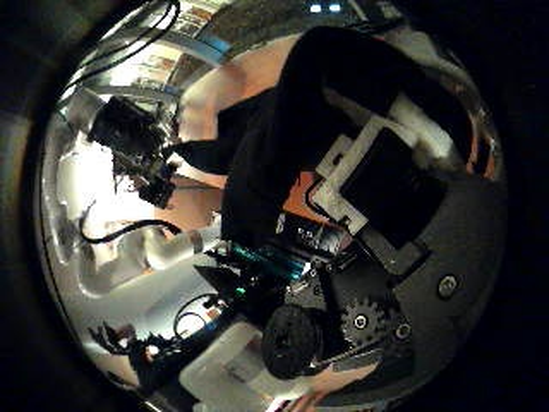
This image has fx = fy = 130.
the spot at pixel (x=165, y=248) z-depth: 33.0 cm
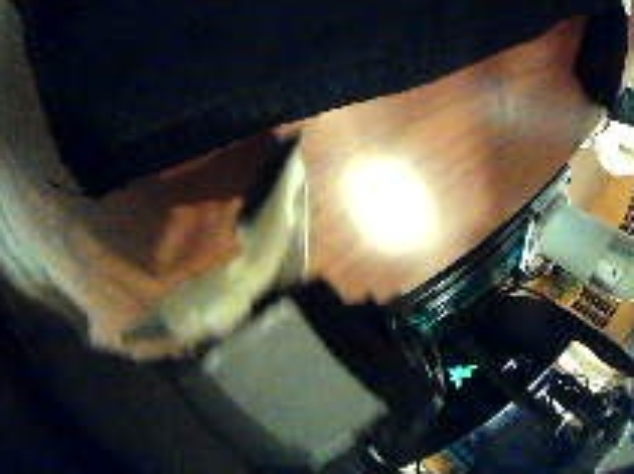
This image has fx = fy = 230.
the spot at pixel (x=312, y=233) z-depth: 8.8 cm
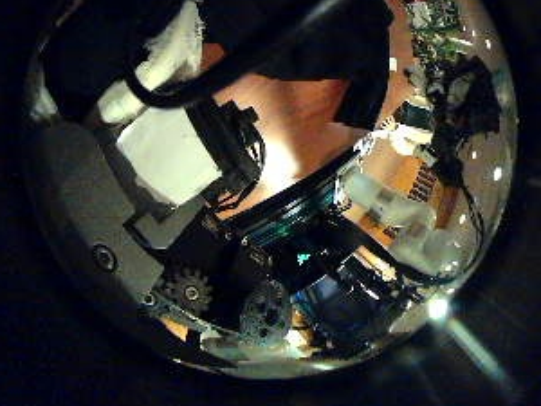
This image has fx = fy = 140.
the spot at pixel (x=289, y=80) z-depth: 10.1 cm
